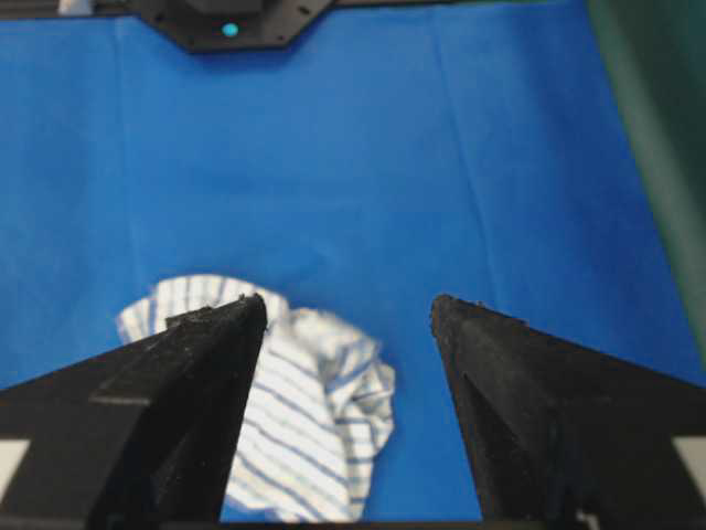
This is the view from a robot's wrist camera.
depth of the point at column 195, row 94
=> 59.3 cm
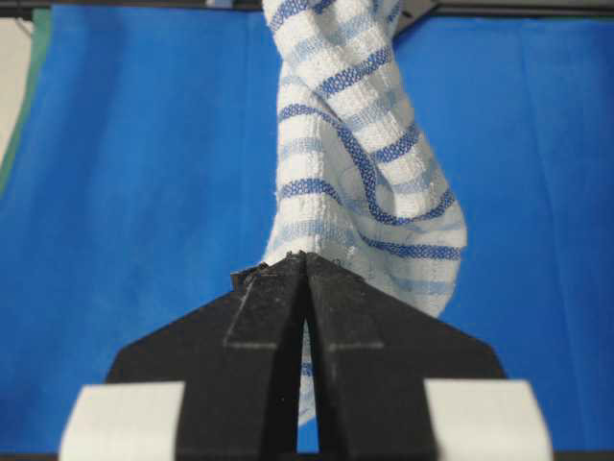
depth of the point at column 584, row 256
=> 52.9 cm
